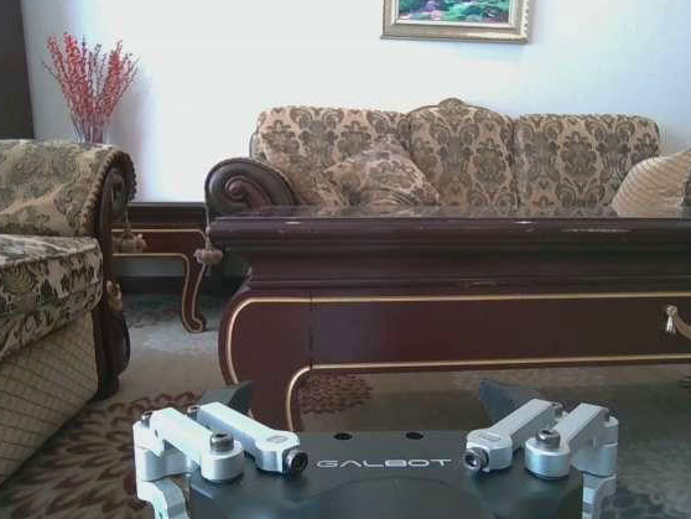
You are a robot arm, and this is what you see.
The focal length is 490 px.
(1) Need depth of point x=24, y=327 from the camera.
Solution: About 0.78m.
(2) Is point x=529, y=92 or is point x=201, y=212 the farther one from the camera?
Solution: Point x=529, y=92.
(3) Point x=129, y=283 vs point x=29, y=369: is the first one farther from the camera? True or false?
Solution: True.
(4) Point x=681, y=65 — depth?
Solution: About 2.76m.
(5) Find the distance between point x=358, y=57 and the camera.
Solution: About 2.61m.
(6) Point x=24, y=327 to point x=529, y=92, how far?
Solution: About 2.67m.
